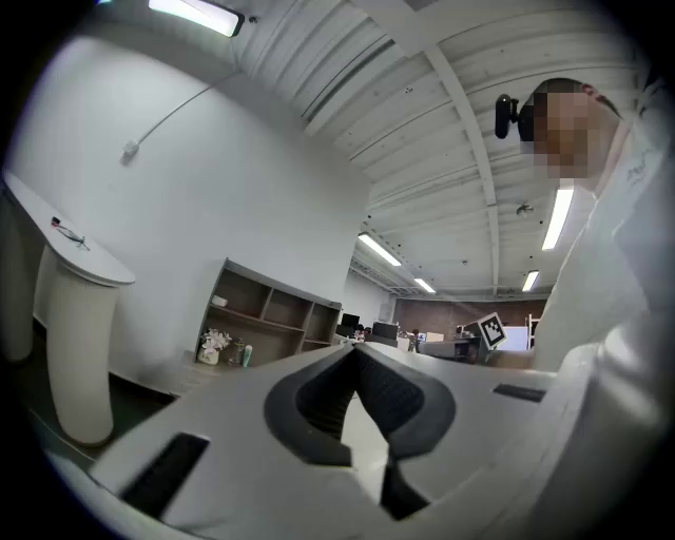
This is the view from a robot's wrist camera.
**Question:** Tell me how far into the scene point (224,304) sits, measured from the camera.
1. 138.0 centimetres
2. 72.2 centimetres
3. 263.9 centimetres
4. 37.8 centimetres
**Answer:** 2

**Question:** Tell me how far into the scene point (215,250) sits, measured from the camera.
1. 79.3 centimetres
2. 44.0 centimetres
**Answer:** 1

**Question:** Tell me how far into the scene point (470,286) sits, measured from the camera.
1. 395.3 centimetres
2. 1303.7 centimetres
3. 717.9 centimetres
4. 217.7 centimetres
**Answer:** 1

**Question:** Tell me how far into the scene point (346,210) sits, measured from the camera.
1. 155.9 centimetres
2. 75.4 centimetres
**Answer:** 1

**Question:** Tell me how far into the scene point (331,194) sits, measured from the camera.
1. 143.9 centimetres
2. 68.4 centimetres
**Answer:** 1

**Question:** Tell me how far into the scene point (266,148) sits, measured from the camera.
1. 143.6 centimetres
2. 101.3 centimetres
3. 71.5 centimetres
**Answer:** 2

